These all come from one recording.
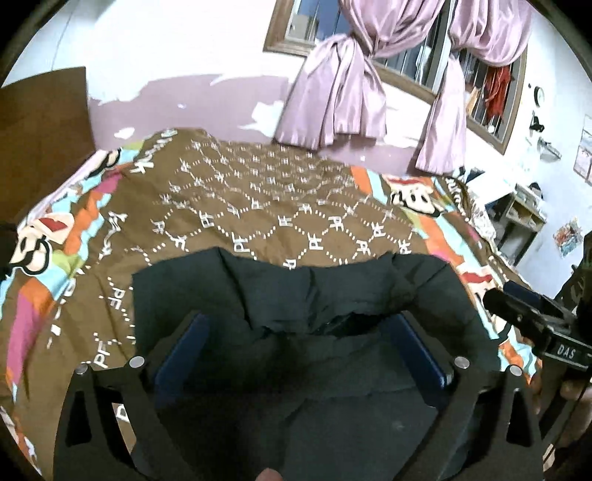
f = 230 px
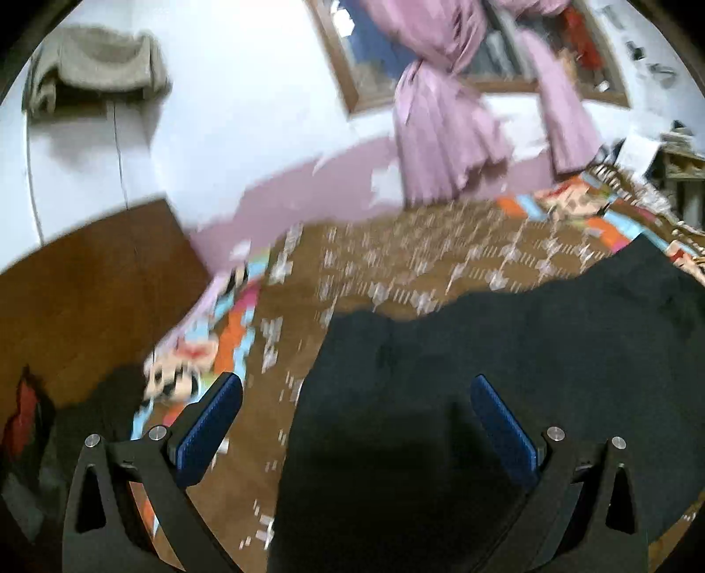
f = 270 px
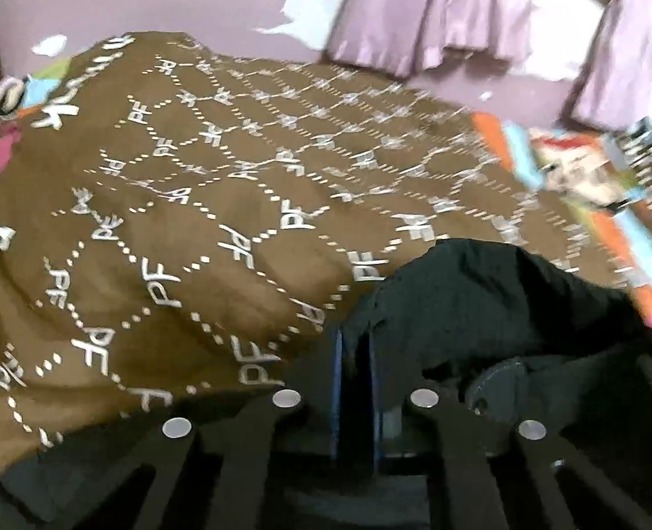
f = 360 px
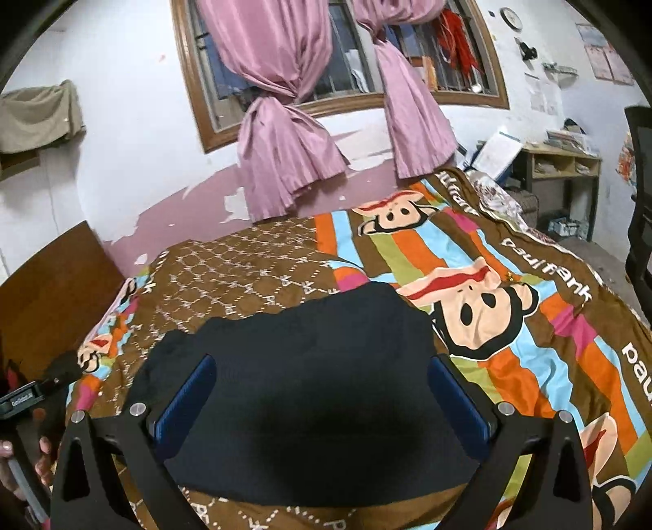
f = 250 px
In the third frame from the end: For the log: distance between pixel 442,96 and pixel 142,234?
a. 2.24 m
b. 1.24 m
b
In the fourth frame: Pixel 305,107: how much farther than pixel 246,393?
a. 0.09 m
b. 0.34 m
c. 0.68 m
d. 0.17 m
c
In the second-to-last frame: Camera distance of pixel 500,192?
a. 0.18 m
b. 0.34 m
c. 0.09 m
b
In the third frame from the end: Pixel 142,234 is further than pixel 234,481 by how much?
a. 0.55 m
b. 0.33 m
a
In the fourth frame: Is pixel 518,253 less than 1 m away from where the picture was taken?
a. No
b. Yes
b
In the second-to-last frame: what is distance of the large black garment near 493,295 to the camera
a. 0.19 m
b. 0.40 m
a
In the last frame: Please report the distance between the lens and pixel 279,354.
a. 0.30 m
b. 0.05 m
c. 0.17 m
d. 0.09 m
a
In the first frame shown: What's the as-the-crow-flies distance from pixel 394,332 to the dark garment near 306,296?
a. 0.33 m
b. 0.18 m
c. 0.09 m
b
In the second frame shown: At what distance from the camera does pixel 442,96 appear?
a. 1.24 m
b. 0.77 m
b
